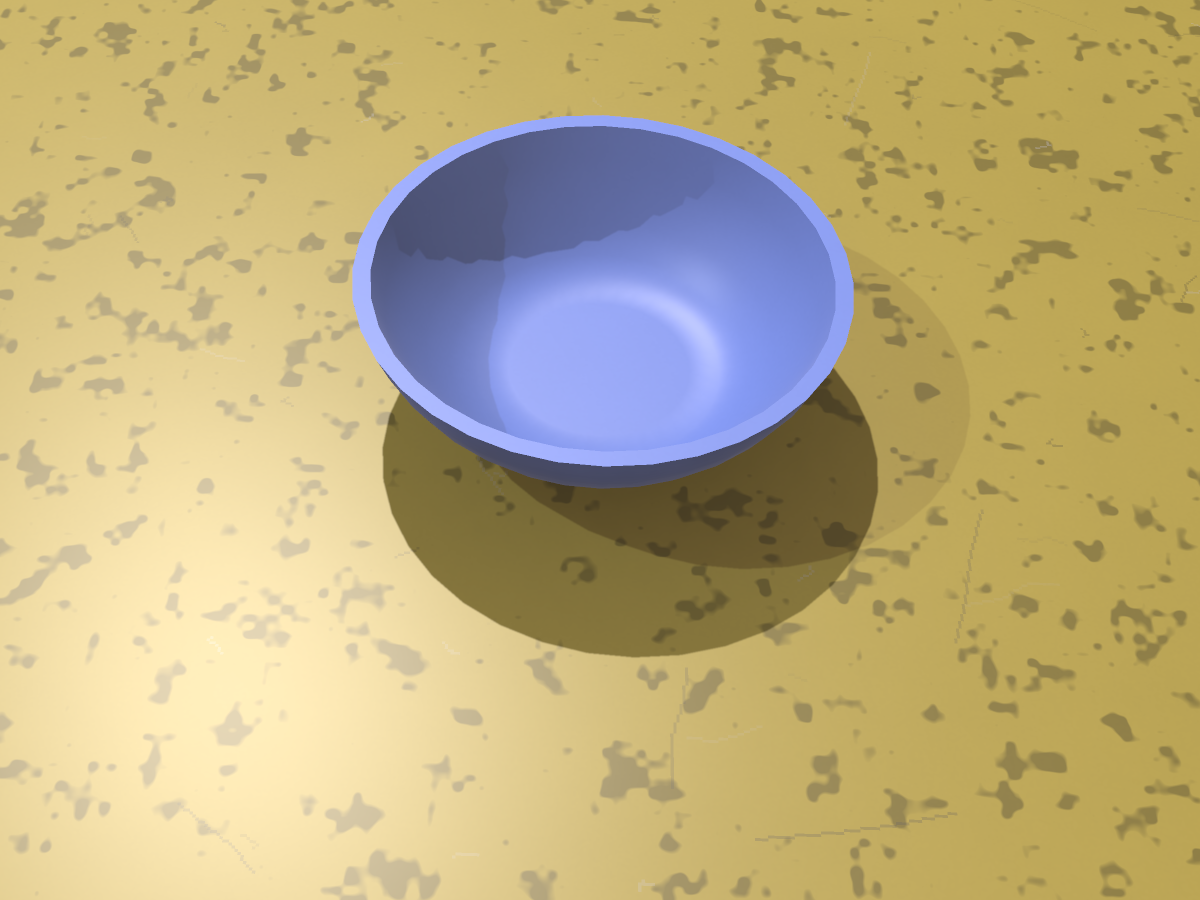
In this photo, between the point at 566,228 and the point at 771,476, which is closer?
the point at 771,476

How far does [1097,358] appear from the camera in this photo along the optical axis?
13.91 inches

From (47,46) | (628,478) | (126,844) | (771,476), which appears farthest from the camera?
(47,46)

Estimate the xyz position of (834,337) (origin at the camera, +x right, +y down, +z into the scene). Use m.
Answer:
(0.038, -0.018, 0.317)

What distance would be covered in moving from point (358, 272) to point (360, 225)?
0.157 ft

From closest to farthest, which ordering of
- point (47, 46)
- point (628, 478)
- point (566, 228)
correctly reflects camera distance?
point (628, 478)
point (566, 228)
point (47, 46)

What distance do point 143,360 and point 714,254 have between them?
0.103m

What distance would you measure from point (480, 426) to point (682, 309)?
6.4 centimetres

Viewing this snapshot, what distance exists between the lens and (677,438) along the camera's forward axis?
1.086ft

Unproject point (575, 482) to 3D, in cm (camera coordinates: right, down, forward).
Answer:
(-0.4, 0.5, 30.7)

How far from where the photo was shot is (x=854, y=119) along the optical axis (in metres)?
0.395

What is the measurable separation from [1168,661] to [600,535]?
0.305 ft

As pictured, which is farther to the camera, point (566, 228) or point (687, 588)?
point (566, 228)

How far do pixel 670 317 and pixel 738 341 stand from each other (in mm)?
14

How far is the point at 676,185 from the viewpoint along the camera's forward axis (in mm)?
352

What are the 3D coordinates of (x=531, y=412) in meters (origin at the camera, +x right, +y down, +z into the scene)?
(-0.012, -0.006, 0.334)

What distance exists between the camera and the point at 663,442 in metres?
0.330

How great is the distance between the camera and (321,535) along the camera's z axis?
0.320 metres

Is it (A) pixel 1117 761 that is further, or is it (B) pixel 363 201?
(B) pixel 363 201

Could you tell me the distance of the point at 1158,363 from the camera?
0.353m

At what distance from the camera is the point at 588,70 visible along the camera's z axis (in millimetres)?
402

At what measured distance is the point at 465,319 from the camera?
0.345 m

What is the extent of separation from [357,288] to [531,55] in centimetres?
10.4
